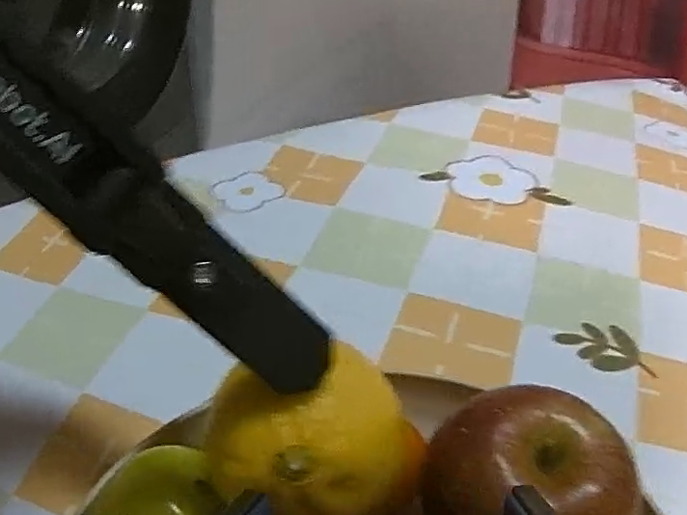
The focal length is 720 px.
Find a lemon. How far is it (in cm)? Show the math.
Pixel: (329, 453)
Edge pixels: (213, 479), (399, 403)
Apparent size = sqrt((399 - 213)^2 + (479 - 403)^2) = 201 px
Physical size ≈ 5.1 cm
Depth = focal length * physical size / apparent size = 720 * 5.1 / 201 = 18.3 cm
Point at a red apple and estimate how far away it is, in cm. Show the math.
Pixel: (511, 436)
Edge pixels: (420, 484), (628, 448)
Apparent size = sqrt((628 - 420)^2 + (484 - 448)^2) = 211 px
Physical size ≈ 6.2 cm
Depth = focal length * physical size / apparent size = 720 * 6.2 / 211 = 21.2 cm
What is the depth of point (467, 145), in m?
0.448
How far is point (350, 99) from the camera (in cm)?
123.6
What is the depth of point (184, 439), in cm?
23.2
